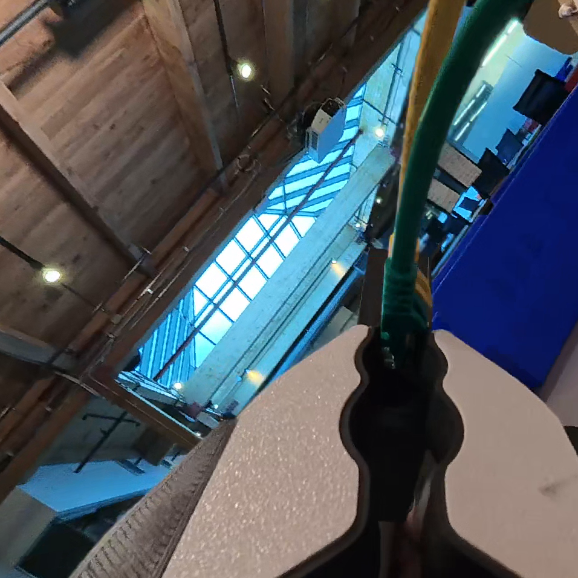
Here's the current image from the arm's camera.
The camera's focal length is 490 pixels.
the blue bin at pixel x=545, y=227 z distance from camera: 13.7 inches
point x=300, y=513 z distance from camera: 2.9 inches
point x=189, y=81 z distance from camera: 176.0 inches
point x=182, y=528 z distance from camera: 2.9 inches
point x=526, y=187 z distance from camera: 13.9 inches
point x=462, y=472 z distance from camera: 2.9 inches
